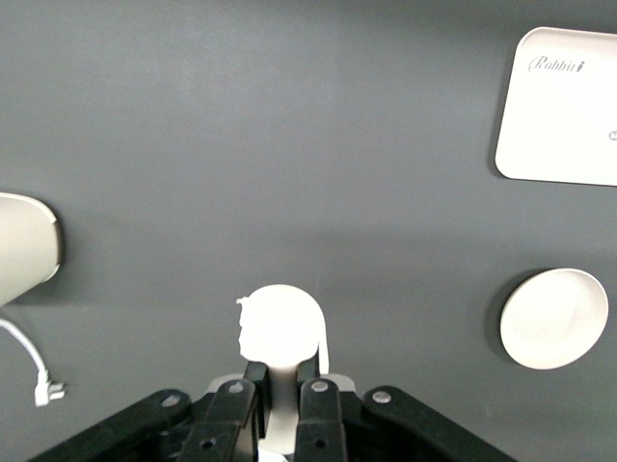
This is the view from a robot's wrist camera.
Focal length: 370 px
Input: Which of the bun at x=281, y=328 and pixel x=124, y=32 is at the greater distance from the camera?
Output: Pixel x=124, y=32
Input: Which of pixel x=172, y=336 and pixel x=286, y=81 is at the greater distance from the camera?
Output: Pixel x=172, y=336
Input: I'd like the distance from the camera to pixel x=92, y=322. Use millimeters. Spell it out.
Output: Six hundred sixteen millimetres
